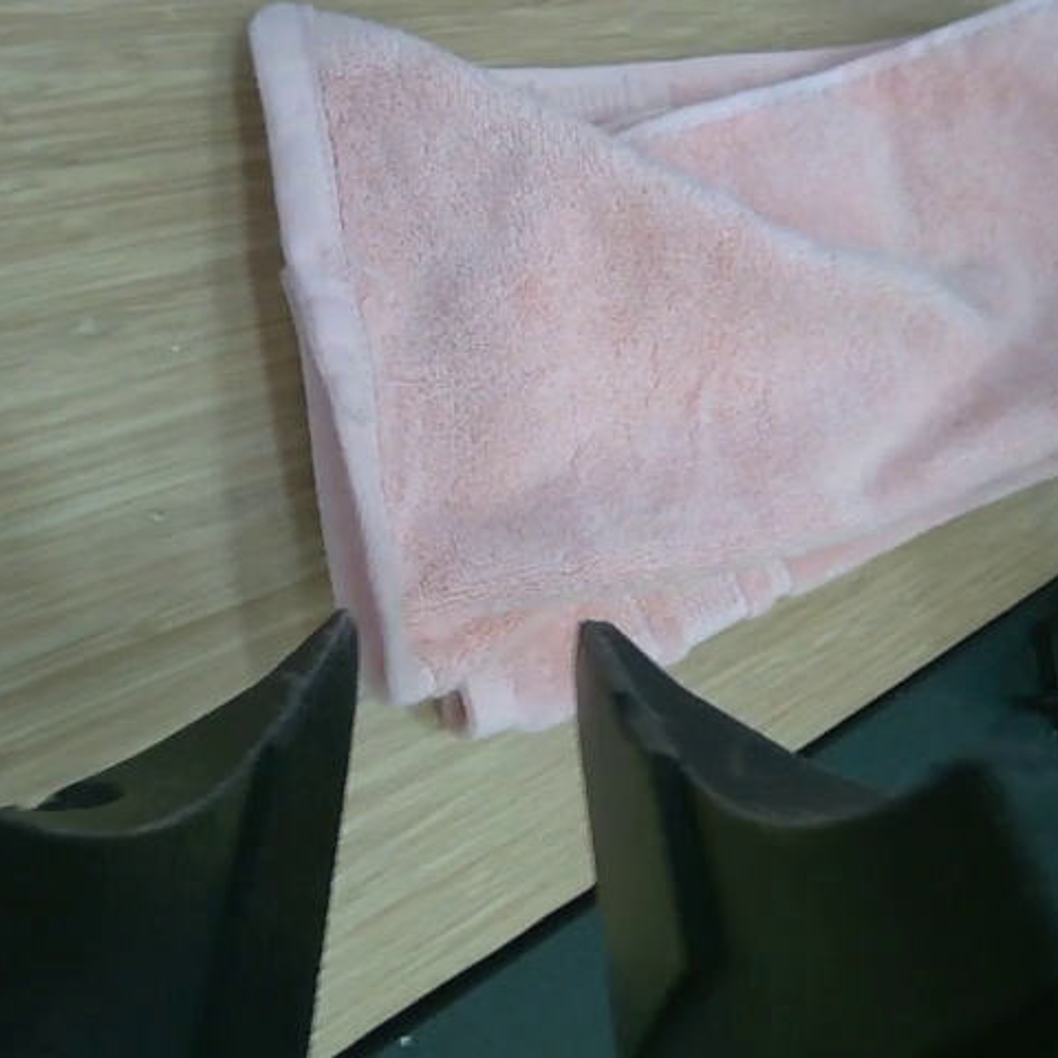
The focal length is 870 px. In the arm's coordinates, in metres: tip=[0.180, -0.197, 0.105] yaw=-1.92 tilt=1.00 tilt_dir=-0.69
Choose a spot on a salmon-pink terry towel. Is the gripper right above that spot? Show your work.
Salmon-pink terry towel: at (668, 340)
Going straight down, the gripper lands at: (312, 615)
Offset right in the image ≈ 0.101 m
Offset up in the image ≈ 0.080 m
Image right, in the arm's axes = (cos(yaw), sin(yaw)) = (cos(-1.92), sin(-1.92)) = (-0.342, -0.940)
Image up, in the arm's axes = (-sin(yaw), cos(yaw)) = (0.940, -0.342)
Move = offset right * image right + offset up * image up = 0.101 * (-0.342, -0.940) + 0.080 * (0.940, -0.342) = (0.041, -0.122) m
Goal = tip + move = (0.180, -0.197) + (0.041, -0.122) = (0.221, -0.319) m
Length of the move = sqrt(0.041^2 + (-0.122)^2) = 0.129 m
Lined up (within 0.02 m)? 0.129 >= 0.02, so no
